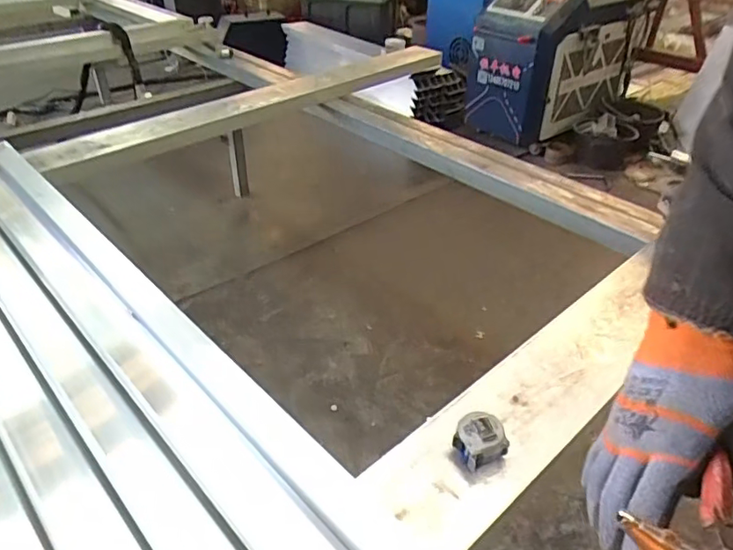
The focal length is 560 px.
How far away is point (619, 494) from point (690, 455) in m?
0.05

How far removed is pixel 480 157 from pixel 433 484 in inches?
41.22

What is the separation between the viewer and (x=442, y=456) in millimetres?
728

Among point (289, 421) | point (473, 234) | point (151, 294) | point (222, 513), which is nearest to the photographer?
point (222, 513)

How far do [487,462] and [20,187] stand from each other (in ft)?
3.54

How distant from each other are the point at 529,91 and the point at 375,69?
42.18 inches

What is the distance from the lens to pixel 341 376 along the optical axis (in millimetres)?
1681

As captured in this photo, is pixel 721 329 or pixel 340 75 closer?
pixel 721 329

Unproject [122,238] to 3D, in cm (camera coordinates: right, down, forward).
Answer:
(-98.4, -14.6, 222.6)

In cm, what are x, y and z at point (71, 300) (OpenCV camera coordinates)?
(-47.9, 4.1, 89.6)

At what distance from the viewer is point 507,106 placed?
9.123ft

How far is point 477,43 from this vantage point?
270.5cm

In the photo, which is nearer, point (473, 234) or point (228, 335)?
point (228, 335)

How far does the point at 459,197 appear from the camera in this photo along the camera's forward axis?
2215 mm

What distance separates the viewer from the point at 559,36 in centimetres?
257.4

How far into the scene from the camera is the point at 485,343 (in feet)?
5.90

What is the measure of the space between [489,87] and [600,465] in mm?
2626

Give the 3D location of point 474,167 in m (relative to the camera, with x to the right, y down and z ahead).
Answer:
(0.294, -0.292, 1.515)

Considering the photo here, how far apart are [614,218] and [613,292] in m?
0.39

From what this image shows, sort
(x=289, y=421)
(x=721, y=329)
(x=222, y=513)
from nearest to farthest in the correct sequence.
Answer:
1. (x=721, y=329)
2. (x=222, y=513)
3. (x=289, y=421)

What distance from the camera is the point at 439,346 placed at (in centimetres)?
177.7

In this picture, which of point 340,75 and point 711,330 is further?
point 340,75

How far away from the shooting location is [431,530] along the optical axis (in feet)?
2.08
